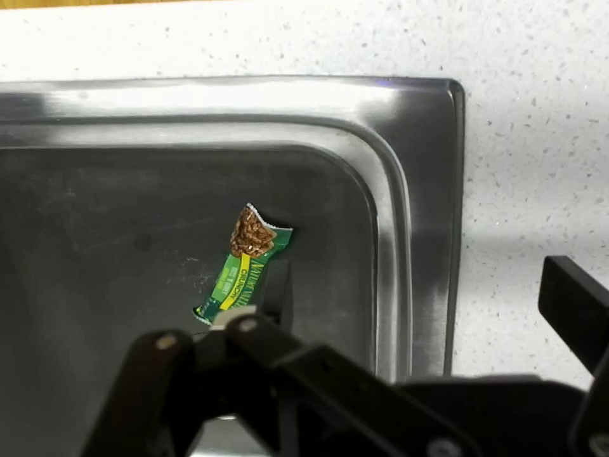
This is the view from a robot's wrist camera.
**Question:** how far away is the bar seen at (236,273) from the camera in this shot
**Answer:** That's 17.4 in.

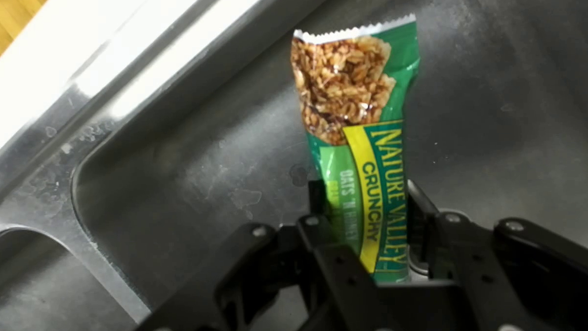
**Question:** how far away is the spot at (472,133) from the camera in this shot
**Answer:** That's 12.4 in.

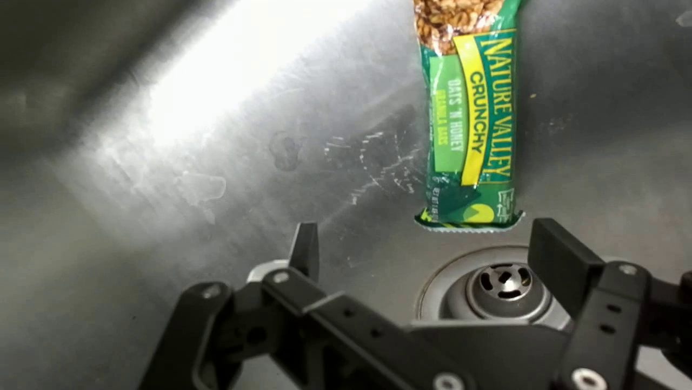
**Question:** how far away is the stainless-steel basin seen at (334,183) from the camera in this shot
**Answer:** That's 9.1 in.

